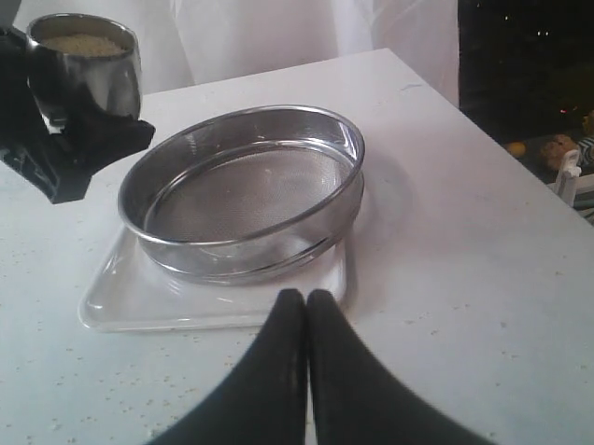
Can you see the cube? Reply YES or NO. NO.
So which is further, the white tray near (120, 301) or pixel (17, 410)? The white tray near (120, 301).
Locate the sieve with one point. (242, 194)
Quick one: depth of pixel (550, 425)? 24.8 cm.
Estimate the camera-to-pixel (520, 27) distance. 174.4 cm.
